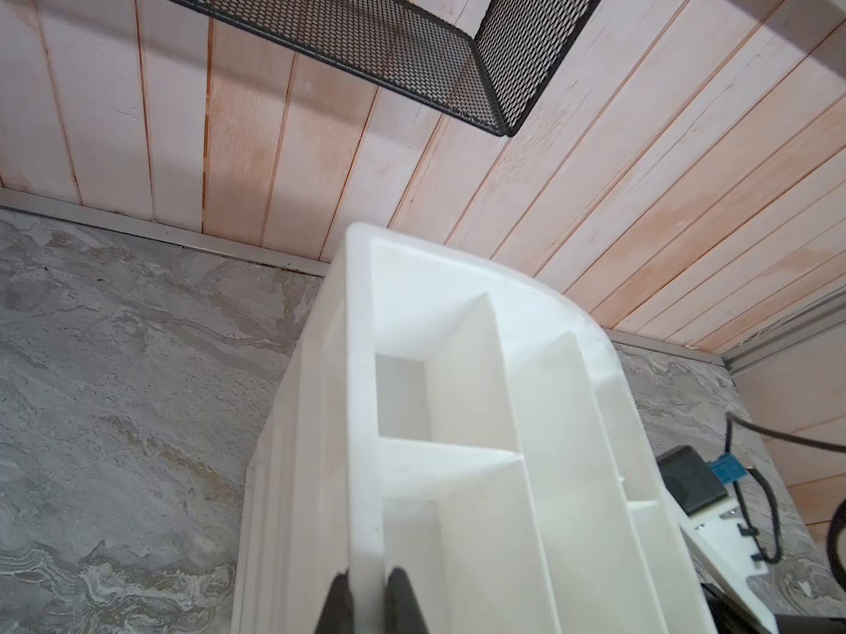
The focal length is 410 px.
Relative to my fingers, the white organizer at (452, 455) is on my right.
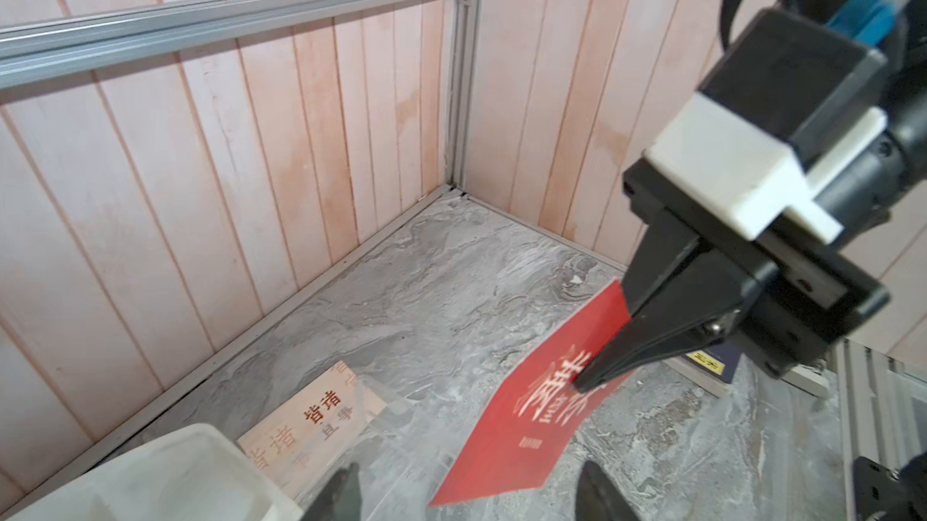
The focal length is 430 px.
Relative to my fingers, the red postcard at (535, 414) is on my right.
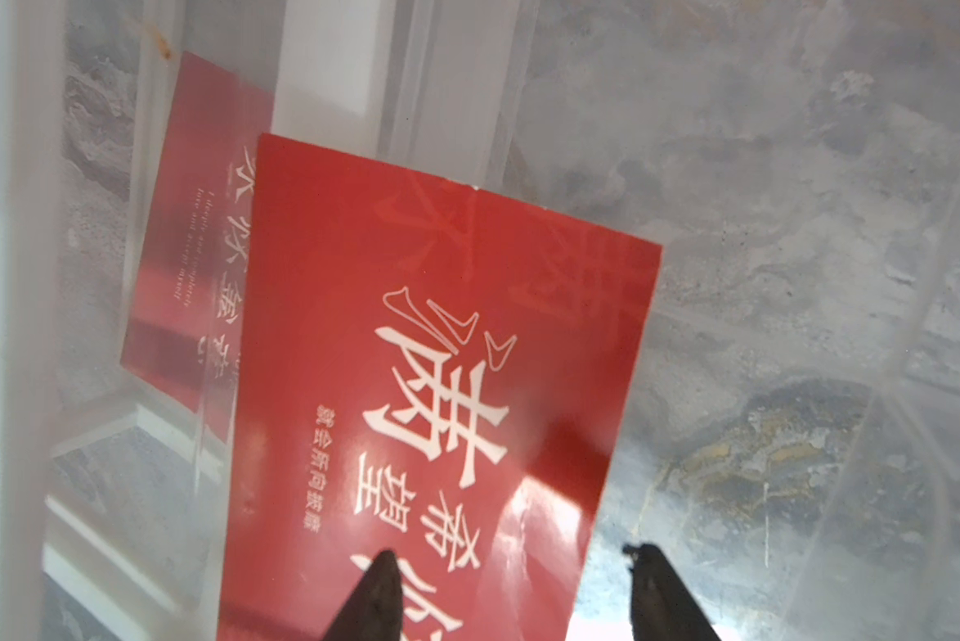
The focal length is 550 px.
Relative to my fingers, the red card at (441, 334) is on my left.
